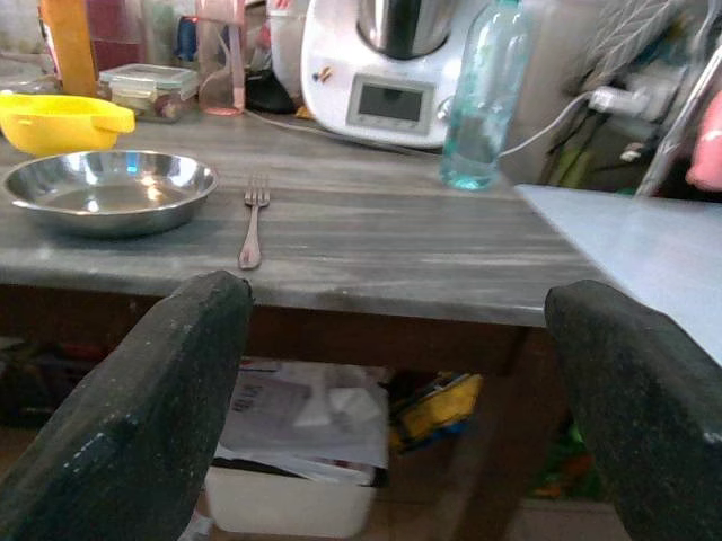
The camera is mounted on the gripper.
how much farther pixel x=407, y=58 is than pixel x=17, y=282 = 36.9 cm.
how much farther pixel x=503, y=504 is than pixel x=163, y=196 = 7.2 cm.
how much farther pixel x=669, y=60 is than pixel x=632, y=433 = 61.4 cm.
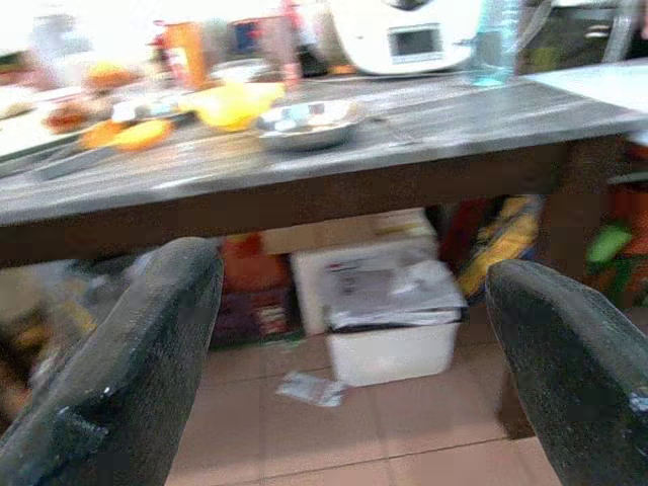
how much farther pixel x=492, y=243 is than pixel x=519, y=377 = 87.4 cm.
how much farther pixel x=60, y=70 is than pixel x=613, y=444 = 88.2 cm.
